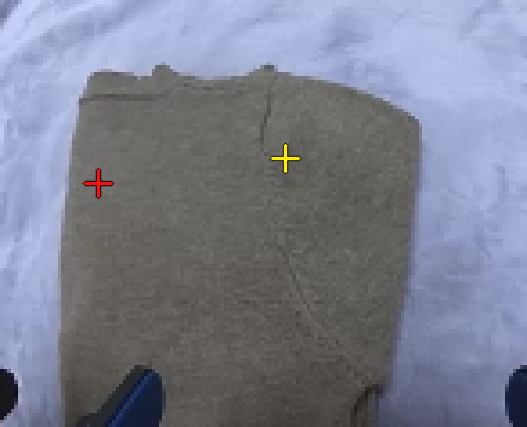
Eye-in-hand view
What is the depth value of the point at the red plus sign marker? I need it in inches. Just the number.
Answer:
11
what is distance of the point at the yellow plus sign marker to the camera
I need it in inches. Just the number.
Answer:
10
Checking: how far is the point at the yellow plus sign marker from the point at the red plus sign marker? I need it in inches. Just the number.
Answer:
5
